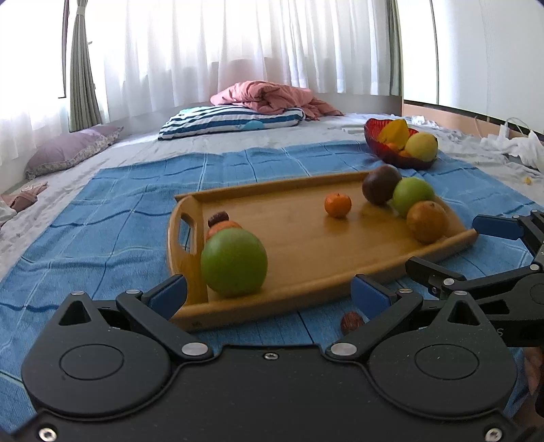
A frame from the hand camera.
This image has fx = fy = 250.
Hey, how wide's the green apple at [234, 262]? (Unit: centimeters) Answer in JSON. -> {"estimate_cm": 5}
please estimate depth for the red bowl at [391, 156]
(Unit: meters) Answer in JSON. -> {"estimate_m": 0.56}
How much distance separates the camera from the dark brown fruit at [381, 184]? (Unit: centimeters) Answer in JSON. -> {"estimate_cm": 34}
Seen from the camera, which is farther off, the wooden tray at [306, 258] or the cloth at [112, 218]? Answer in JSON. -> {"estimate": "cloth"}
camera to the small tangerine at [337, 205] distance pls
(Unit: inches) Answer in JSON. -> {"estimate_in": 13}
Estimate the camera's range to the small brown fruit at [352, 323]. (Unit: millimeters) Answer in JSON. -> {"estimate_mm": 177}
